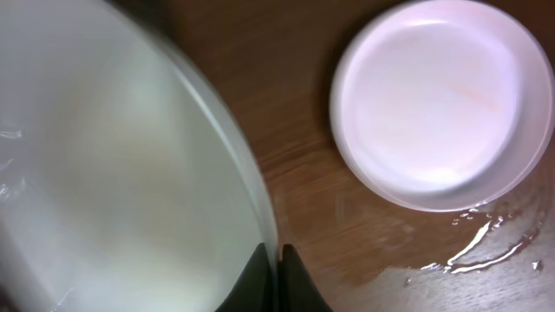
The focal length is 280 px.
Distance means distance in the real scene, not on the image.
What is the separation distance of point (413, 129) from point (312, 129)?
9.4cm

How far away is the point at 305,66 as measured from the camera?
269mm

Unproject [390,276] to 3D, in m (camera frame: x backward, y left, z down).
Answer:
(-0.269, -0.111, 0.117)

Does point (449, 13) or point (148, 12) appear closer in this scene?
point (449, 13)

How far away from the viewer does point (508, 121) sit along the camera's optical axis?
0.255 m

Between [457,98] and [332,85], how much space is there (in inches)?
4.57

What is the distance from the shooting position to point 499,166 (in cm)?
25.3

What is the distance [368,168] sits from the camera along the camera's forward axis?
0.265 meters

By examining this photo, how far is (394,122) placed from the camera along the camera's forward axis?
26.5 cm

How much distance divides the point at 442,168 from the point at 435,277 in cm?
10.5

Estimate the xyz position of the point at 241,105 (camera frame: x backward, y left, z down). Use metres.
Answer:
(-0.274, 0.033, -0.048)

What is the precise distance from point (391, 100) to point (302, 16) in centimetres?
11.8

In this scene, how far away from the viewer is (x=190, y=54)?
0.277 metres

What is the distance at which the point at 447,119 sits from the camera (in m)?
0.261

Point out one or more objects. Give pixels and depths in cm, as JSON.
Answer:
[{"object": "resting plate", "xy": [434, 100], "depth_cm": 26.1}]

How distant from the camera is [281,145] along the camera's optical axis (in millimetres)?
272
